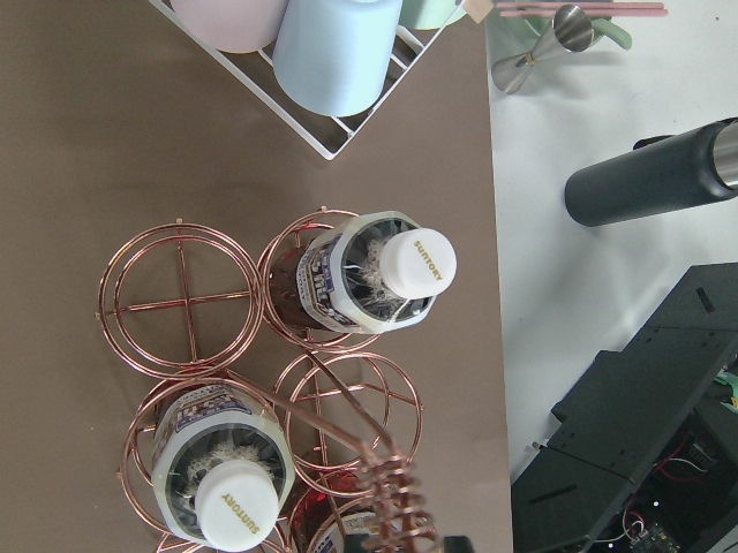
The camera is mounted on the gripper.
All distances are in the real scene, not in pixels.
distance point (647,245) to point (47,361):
64.9 centimeters
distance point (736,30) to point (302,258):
76.0 centimeters
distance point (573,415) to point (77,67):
56.1 centimeters
